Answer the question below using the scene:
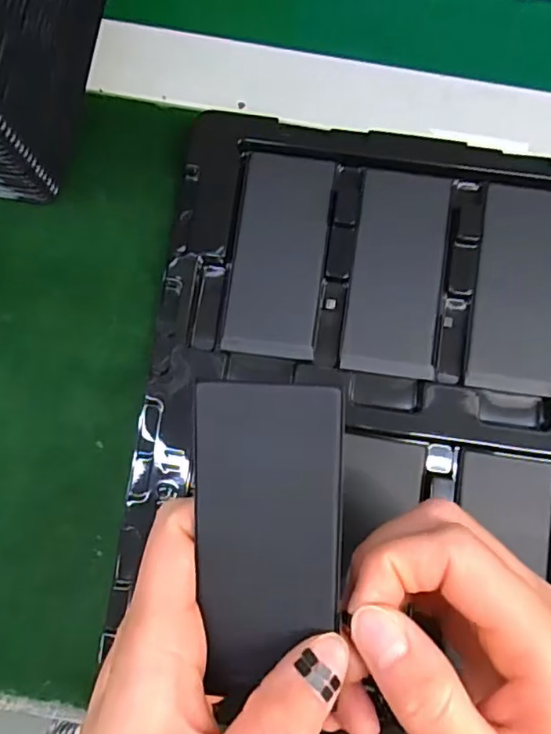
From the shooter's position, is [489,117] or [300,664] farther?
[489,117]

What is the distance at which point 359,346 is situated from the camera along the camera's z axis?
27.1cm

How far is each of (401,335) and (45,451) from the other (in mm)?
179

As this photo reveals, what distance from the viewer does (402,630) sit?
0.164 meters

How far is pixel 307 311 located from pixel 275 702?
0.167 meters

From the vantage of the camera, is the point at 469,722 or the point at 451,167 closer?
the point at 469,722

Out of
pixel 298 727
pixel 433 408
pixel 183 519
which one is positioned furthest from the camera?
pixel 433 408

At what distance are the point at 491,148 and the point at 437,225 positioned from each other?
0.154ft

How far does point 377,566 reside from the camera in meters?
0.172

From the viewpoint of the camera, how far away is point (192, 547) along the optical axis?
0.572 feet

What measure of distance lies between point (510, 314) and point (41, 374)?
0.745 feet

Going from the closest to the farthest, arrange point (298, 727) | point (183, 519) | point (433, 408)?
point (298, 727) < point (183, 519) < point (433, 408)

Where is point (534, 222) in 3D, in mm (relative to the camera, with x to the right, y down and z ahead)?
(125, -69, 276)

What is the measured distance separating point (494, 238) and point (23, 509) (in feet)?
0.848

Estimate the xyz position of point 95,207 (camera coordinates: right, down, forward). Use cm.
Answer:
(-9.1, -8.0, 29.0)

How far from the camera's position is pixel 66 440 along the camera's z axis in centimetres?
27.7

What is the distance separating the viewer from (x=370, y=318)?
27.3 cm

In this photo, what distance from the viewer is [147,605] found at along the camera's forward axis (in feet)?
0.548

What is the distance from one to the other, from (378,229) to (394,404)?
0.277ft

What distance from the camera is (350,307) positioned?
27.4cm

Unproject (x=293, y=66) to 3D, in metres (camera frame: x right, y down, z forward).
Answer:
(0.010, -0.157, 0.300)

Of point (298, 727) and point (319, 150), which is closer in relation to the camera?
point (298, 727)

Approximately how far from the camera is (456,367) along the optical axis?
0.270 metres
